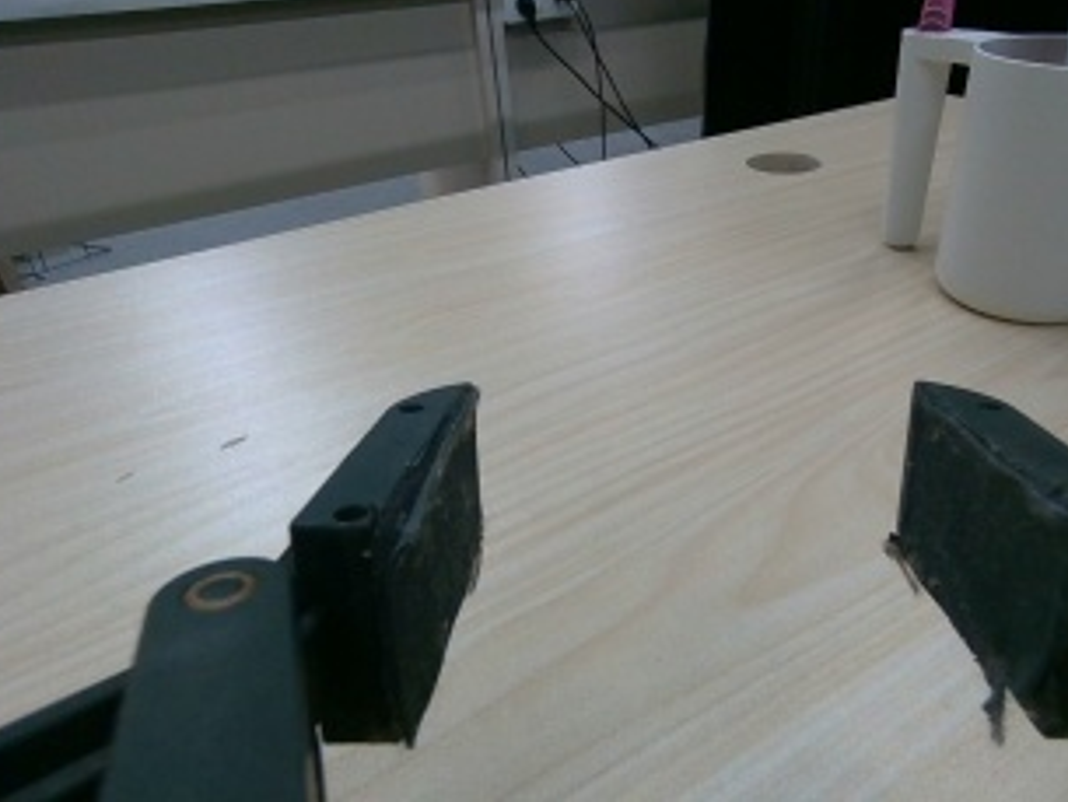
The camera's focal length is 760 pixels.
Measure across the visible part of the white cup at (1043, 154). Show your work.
True size ≈ 11.7 cm
Endpoints: (1030, 321), (1053, 35)
Size in the image = sqrt((1053 - 1030)^2 + (321 - 35)^2) = 287 px
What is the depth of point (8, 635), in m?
0.18
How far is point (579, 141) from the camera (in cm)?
170.8
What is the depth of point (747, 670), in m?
0.17
